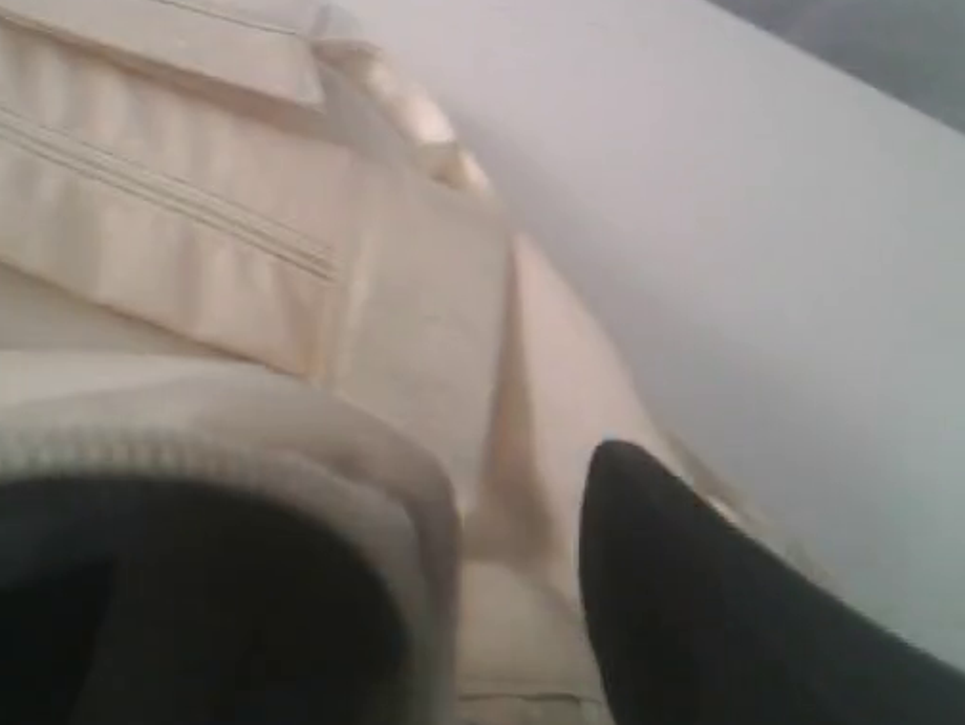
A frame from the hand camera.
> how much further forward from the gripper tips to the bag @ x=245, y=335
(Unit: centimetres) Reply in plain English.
The bag @ x=245, y=335 lies ahead of the gripper tips, along the gripper axis, by 12.4 cm.
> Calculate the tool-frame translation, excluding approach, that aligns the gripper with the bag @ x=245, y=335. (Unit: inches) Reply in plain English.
Aligning the claw with the bag @ x=245, y=335 in gripper coordinates takes 1.1 in left and 1.4 in down.
